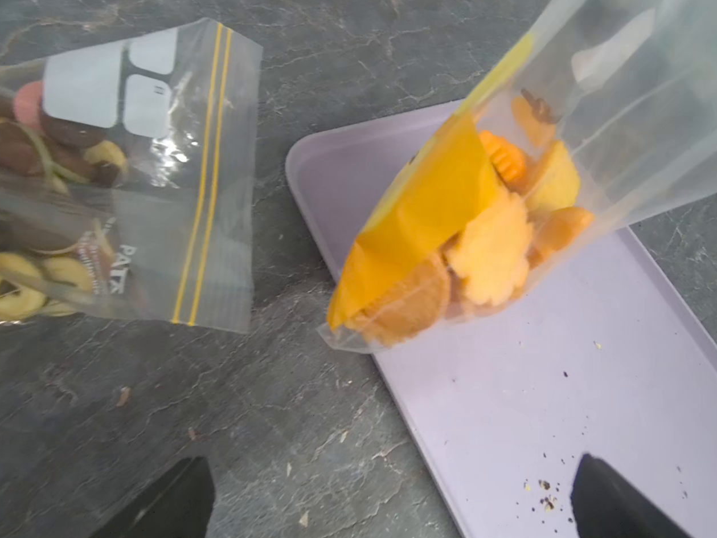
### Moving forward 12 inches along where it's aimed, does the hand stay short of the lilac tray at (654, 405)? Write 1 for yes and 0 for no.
0

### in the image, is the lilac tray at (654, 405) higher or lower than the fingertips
higher

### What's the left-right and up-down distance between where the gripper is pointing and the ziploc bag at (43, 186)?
left by 6.0 inches; up by 1.6 inches

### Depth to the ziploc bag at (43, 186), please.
6.7 inches

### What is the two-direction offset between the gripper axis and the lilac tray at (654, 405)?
right by 7.9 inches; down by 5.2 inches

